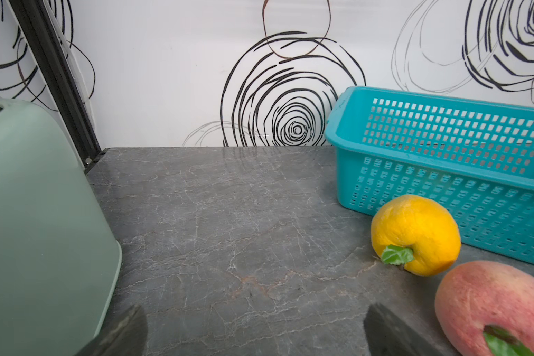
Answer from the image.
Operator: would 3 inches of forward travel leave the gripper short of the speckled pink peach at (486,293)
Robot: No
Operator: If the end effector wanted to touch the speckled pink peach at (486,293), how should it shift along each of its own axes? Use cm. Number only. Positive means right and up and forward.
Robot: 16.6, -5.3, 5.2
